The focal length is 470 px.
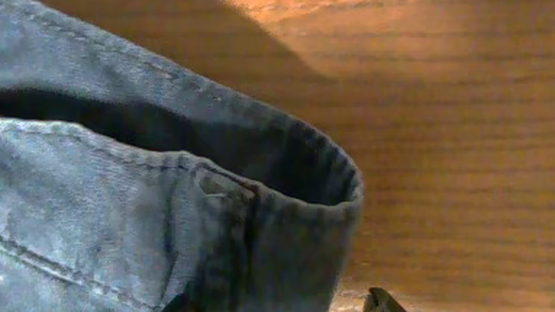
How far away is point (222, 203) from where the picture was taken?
0.350 feet

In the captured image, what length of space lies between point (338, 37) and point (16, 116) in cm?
8.9

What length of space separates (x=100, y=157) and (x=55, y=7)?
0.045 metres

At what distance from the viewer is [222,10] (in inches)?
4.75

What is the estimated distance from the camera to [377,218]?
0.377ft

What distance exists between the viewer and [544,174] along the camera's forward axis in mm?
109

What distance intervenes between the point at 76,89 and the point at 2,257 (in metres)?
0.051

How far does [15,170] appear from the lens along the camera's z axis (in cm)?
12.5

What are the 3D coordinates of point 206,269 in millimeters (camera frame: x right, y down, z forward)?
(-16, 26, 108)

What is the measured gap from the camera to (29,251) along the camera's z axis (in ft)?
0.412

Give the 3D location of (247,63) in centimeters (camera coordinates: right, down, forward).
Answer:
(-0.8, -2.4, 12.0)

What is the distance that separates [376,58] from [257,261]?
56mm

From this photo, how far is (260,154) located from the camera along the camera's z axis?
11.7cm

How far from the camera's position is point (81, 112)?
125mm

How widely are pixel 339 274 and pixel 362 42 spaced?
56 mm

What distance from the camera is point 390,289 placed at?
11.4cm

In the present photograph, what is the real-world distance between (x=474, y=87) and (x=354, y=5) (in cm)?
3.5

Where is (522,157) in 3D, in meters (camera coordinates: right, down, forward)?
(0.057, 0.000, 0.109)
